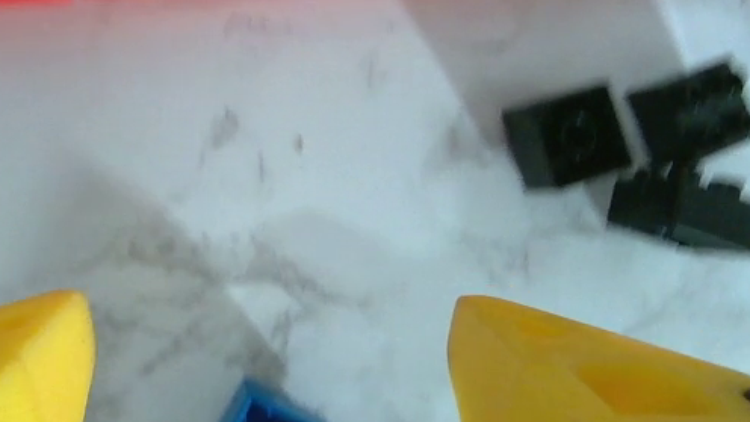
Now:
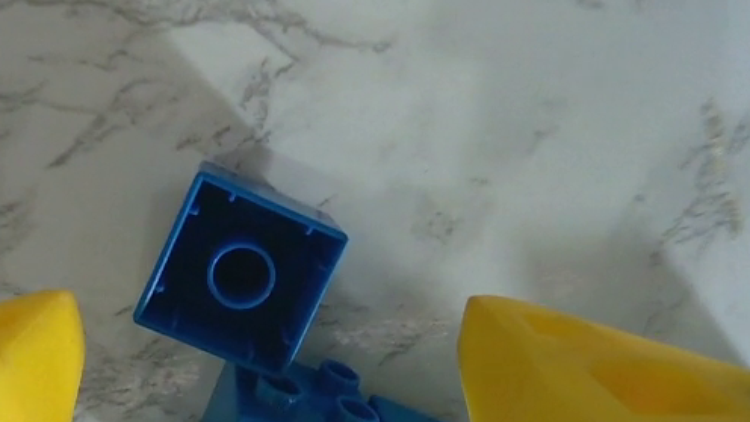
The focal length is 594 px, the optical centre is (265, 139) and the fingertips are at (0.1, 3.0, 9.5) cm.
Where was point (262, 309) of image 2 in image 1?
out of view
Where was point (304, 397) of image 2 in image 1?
out of view
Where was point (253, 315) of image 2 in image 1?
out of view
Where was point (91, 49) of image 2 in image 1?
[177, 295]
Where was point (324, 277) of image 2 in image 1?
out of view
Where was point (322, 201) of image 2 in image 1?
[320, 406]
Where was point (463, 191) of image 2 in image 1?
[414, 404]
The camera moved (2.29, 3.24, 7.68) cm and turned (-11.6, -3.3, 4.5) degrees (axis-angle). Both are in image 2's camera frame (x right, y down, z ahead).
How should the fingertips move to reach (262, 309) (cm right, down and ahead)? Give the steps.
Match in image 1: out of view, so can't triangulate
Estimated depth ≈ 12.1 cm
Right of the camera = (x − centre x) × depth ÷ focal length = (262 − 265) × 12.1 ÷ 594 = -0.1 cm
Down from the camera = (y − centre y) × depth ÷ focal length = (309 − 139) × 12.1 ÷ 594 = 3.5 cm
From the fingertips = (right, down, depth) − fingertips = (-0.1, 3.5, 12.1) − (0.1, 3.0, 9.5) = (-0.2, 0.5, 2.6) cm
Would the fingertips close on that exact spot? no
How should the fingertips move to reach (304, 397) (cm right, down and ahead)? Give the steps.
Match in image 1: out of view, so can't triangulate
Estimated depth ≈ 12.2 cm
Right of the camera = (x − centre x) × depth ÷ focal length = (304 − 265) × 12.2 ÷ 594 = 0.8 cm
Down from the camera = (y − centre y) × depth ÷ focal length = (397 − 139) × 12.2 ÷ 594 = 5.3 cm
From the fingertips = (right, down, depth) − fingertips = (0.8, 5.3, 12.2) − (0.1, 3.0, 9.5) = (0.7, 2.3, 2.7) cm
Would the fingertips close on that exact spot? no
